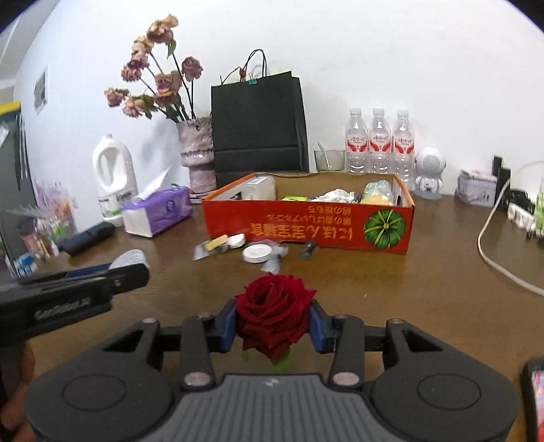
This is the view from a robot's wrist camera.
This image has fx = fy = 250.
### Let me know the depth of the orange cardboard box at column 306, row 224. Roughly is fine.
approximately 0.36 m

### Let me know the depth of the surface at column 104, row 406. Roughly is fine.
approximately 0.04 m

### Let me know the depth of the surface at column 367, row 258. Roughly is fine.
approximately 0.33 m

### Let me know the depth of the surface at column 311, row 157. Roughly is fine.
approximately 0.70 m

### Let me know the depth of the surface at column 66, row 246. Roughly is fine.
approximately 0.43 m

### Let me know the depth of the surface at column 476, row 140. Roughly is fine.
approximately 0.49 m

